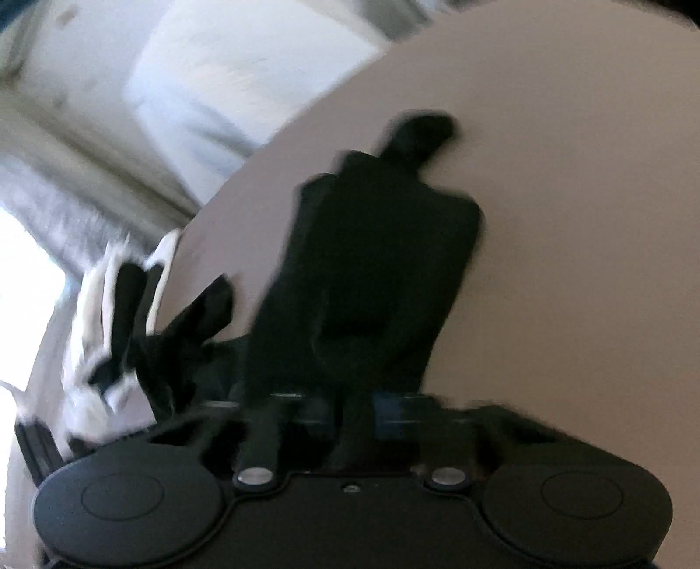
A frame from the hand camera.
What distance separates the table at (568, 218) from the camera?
6.0 in
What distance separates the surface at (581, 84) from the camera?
6.8 in
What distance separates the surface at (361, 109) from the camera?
17.0 in
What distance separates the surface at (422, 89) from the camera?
13.3 in
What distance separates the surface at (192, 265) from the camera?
26.0 in
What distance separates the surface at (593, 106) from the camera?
6.3 in
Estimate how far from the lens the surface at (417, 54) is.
16.9 in
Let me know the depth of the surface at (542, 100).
7.8 in
